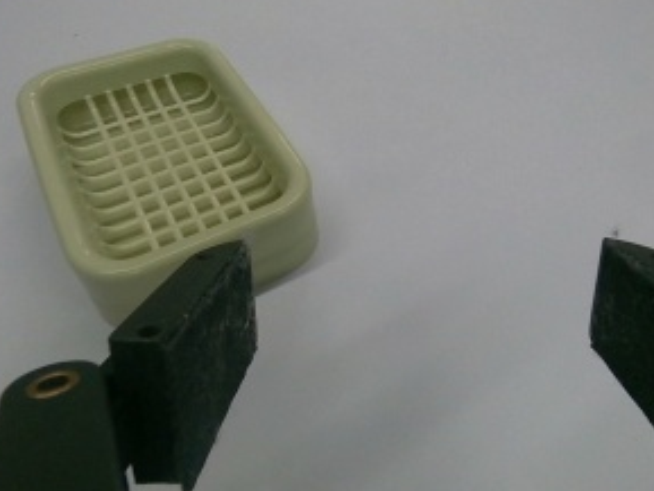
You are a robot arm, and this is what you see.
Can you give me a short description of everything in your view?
A pale green plastic dish with rounded corners and an openwork grid insert, like a soap dish, sits on a plain whitish surface. My two dark gripper fingers reach in from the lower left and the right edge, with an open gap between them. Nothing is held between them.
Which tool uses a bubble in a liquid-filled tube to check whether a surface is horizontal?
A spirit level
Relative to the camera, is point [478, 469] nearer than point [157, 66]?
yep
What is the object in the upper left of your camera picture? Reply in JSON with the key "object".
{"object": "soap dish"}
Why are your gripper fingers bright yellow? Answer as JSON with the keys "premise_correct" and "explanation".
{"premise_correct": false, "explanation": "The gripper fingers in view are not bright yellow; they are dark, close to black."}
